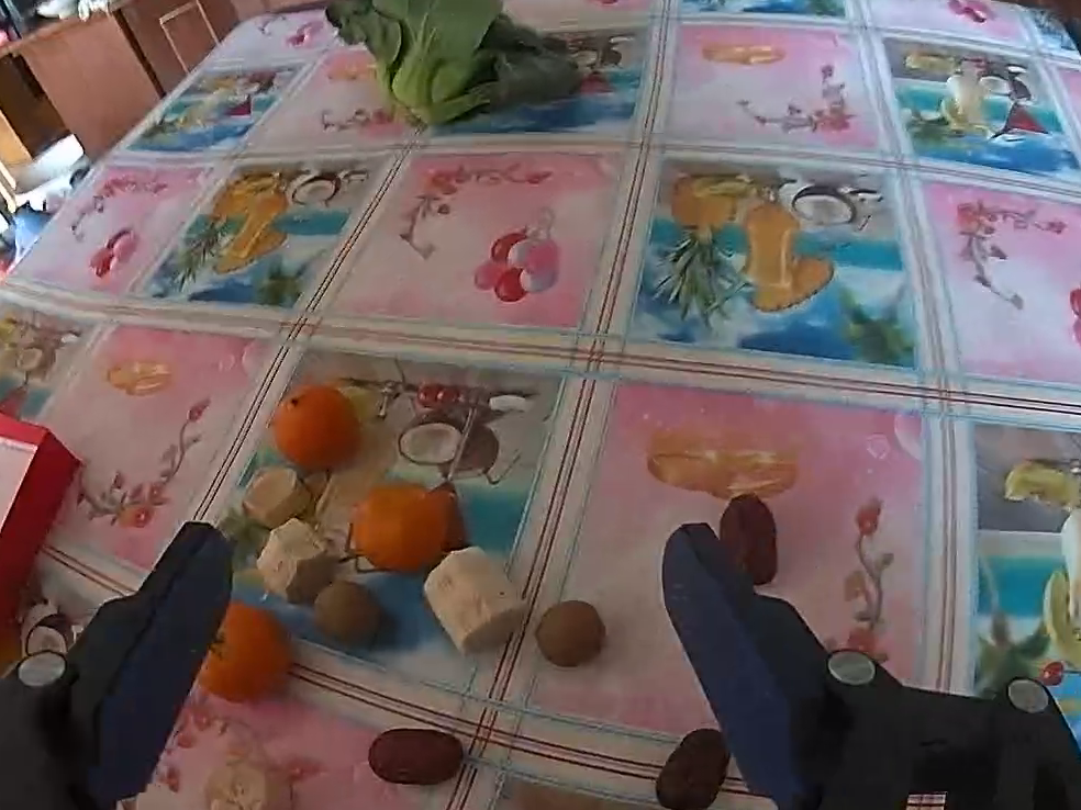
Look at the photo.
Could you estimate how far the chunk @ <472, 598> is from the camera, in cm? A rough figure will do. 19cm
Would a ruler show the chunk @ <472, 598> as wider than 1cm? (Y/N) Y
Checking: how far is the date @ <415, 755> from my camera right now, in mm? 175mm
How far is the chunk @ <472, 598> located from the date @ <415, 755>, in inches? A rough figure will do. 2in
